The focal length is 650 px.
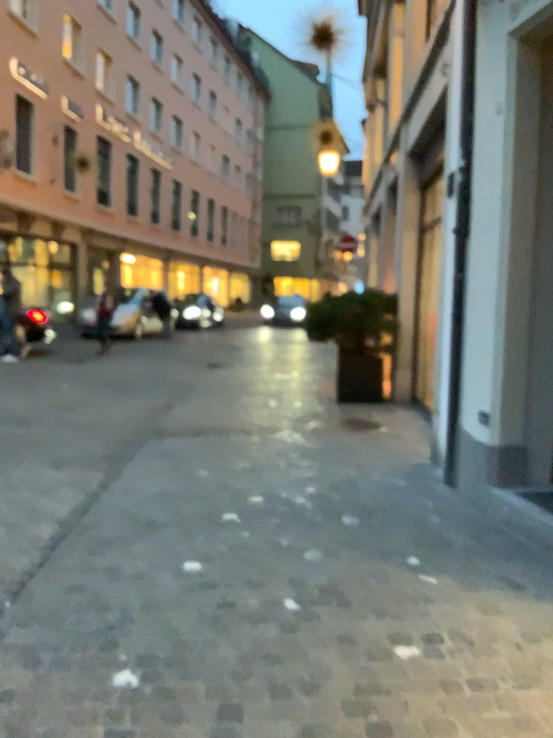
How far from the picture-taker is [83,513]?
3.93 meters

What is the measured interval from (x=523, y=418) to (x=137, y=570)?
2.41 meters

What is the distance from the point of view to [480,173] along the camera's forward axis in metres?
4.00

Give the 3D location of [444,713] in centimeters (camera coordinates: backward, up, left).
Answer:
(-205, -106, -52)

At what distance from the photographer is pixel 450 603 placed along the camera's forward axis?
2766 mm

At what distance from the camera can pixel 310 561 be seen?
3212 millimetres

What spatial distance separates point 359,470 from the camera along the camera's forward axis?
4926 millimetres

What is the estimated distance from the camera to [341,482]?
15.1ft

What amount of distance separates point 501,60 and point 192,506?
322 centimetres

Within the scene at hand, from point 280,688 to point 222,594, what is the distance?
2.38 ft

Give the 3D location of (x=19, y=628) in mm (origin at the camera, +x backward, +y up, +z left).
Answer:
(-2580, -1015, 1007)

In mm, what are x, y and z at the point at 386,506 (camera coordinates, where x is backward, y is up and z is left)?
(-4061, -850, -680)

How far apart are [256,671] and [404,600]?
799mm

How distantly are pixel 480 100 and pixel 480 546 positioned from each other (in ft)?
8.73

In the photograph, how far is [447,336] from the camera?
464 cm

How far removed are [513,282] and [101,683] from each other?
300cm

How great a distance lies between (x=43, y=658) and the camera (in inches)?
92.9

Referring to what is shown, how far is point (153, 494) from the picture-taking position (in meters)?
4.31

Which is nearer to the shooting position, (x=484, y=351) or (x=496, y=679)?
(x=496, y=679)
